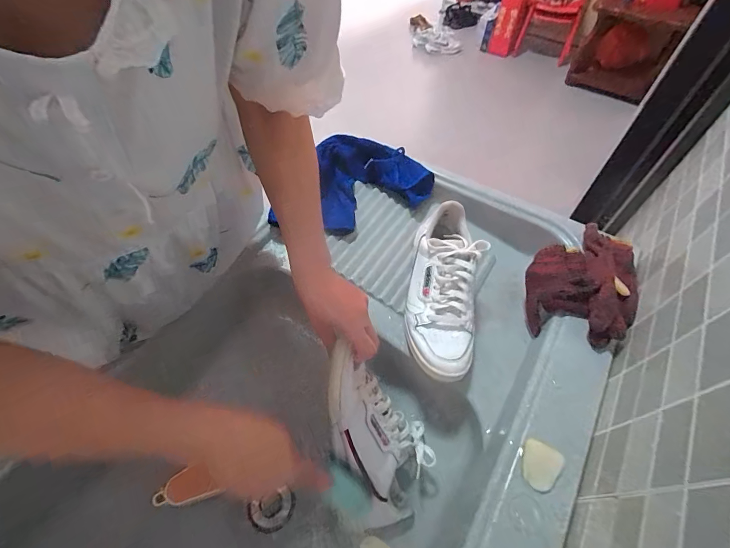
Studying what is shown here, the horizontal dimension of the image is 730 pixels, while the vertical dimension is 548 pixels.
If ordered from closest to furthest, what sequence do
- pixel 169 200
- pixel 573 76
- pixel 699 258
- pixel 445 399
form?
pixel 169 200, pixel 699 258, pixel 445 399, pixel 573 76

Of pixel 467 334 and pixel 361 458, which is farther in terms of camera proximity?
pixel 467 334

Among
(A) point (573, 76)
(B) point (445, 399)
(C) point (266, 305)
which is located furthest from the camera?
(A) point (573, 76)

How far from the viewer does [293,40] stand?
0.278m

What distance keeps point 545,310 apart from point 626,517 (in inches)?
10.97

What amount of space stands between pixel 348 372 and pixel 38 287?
12.30 inches

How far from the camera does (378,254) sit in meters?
0.605

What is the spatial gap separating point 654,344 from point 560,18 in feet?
7.211

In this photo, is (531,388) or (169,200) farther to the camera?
(531,388)

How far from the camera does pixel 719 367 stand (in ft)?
0.891

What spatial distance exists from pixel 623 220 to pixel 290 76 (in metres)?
0.685

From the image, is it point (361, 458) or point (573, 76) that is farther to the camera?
point (573, 76)

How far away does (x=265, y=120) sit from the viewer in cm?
38.4

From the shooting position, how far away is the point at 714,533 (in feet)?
0.700

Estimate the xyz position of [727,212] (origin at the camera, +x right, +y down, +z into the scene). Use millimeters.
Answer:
(380, -64, 373)

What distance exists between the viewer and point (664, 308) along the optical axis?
15.71 inches

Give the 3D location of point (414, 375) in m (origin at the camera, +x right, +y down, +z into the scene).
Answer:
(0.083, 0.169, 0.593)

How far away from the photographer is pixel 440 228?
0.583m

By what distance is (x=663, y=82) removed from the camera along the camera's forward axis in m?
0.994

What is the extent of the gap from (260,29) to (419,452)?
502 millimetres

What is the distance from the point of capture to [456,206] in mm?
550

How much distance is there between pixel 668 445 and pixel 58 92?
0.464 meters

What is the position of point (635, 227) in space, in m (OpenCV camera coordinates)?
(0.478, -0.083, 0.628)
